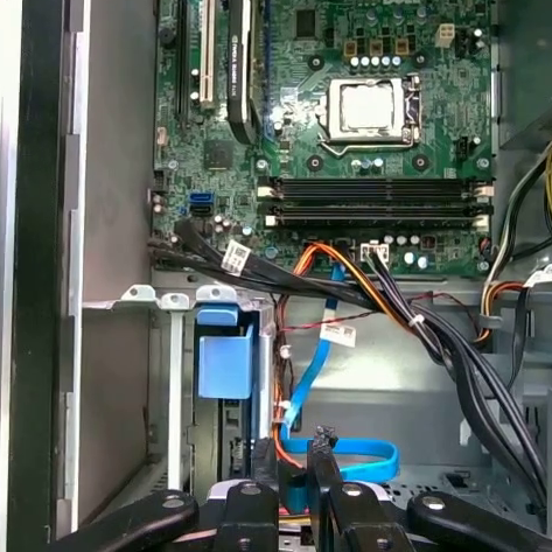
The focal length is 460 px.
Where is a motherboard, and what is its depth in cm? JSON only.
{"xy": [323, 114], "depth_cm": 33.3}
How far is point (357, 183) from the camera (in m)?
0.325
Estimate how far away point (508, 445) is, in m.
0.216
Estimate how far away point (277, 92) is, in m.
0.339
